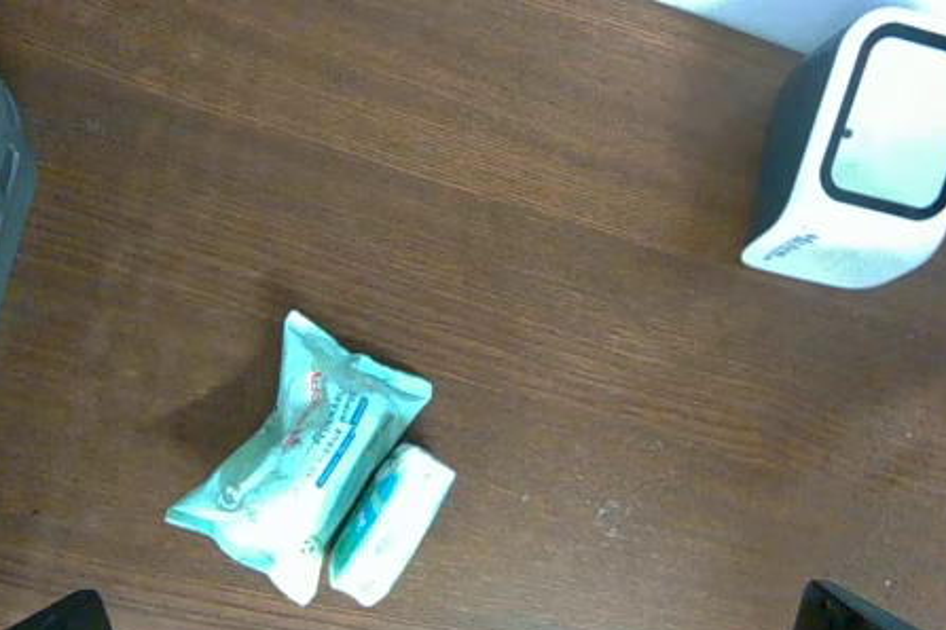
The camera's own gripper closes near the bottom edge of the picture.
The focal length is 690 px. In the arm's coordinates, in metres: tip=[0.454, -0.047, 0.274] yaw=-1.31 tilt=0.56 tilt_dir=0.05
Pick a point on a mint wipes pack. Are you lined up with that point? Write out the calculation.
Mint wipes pack: at (271, 506)
Going straight down, the gripper lands at: (392, 498)
Gap right in the image ≈ -0.056 m
Gap up in the image ≈ -0.004 m
Image right, in the arm's axes = (cos(yaw), sin(yaw)) = (cos(-1.31), sin(-1.31)) = (0.258, -0.966)
Image up, in the arm's axes = (-sin(yaw), cos(yaw)) = (0.966, 0.258)
Move = gap right × image right + gap up × image up = -0.056 × (0.258, -0.966) + (-0.004) × (0.966, 0.258) = (-0.018, 0.053) m
New position = tip + move = (0.454, -0.047) + (-0.018, 0.053) = (0.436, 0.006) m
Length of the move = √((-0.018)² + 0.053²) = 0.056 m
Lined up (within 0.02 m)? 0.056 ≥ 0.02, so no
